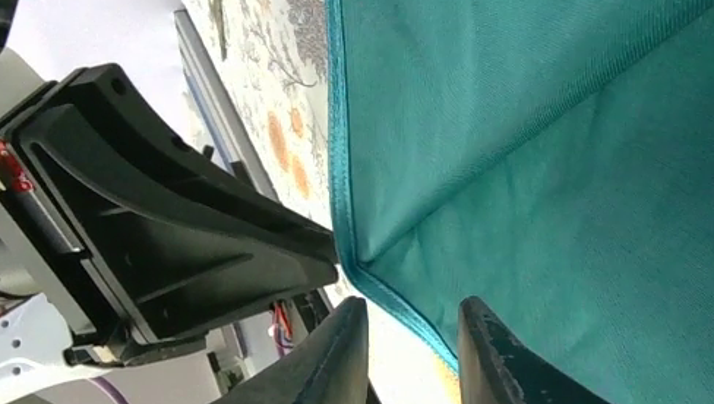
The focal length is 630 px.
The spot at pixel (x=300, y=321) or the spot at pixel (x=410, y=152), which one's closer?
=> The spot at pixel (x=410, y=152), it seems.
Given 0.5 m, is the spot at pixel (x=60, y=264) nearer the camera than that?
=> Yes.
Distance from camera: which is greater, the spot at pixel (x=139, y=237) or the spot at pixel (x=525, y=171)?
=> The spot at pixel (x=139, y=237) is further.
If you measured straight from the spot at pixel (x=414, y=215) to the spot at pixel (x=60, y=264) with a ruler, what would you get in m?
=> It's about 0.133 m.
